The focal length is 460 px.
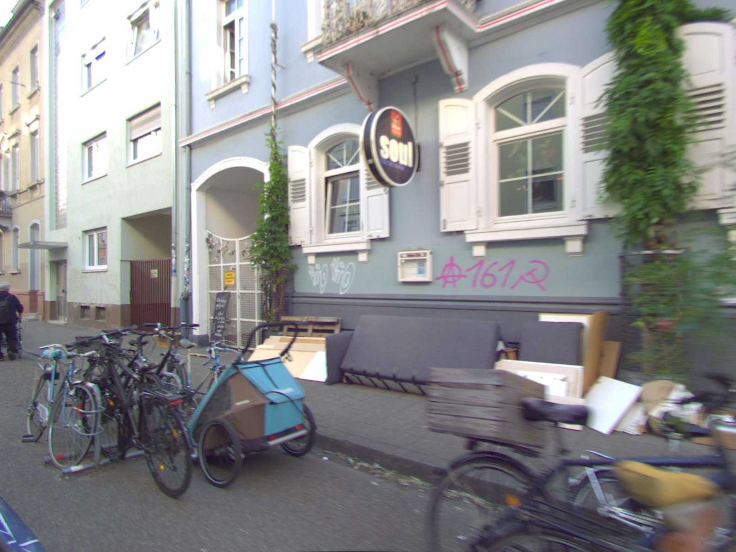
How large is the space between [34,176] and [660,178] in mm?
21197

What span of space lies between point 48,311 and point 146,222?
665cm

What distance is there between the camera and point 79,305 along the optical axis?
14510mm

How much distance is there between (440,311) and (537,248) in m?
1.47

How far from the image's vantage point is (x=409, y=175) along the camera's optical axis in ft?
20.4

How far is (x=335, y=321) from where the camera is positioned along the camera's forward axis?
23.5 feet

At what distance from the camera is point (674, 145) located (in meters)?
4.24

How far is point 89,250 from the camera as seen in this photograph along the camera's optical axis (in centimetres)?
1457

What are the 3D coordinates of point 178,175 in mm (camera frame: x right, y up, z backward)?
(-4445, 2294, -10628)

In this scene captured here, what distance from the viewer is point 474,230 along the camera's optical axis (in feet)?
19.0

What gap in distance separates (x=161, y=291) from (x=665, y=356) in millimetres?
10825

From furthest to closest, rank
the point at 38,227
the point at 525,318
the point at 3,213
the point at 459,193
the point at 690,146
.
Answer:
the point at 3,213, the point at 38,227, the point at 459,193, the point at 525,318, the point at 690,146

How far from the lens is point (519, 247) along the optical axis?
5.57 meters

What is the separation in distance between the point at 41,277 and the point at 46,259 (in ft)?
3.11

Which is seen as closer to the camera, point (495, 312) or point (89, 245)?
point (495, 312)

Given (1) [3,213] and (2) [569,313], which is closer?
(2) [569,313]

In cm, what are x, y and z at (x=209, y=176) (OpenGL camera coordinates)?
(-340, 208, -974)

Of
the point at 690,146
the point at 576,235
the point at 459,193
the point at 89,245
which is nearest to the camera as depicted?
the point at 690,146

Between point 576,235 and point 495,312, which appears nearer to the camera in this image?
point 576,235

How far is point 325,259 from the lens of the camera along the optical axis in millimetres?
7633

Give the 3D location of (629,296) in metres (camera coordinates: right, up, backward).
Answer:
(2.72, -0.20, -4.86)

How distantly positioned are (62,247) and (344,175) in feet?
40.3

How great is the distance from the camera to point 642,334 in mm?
4706
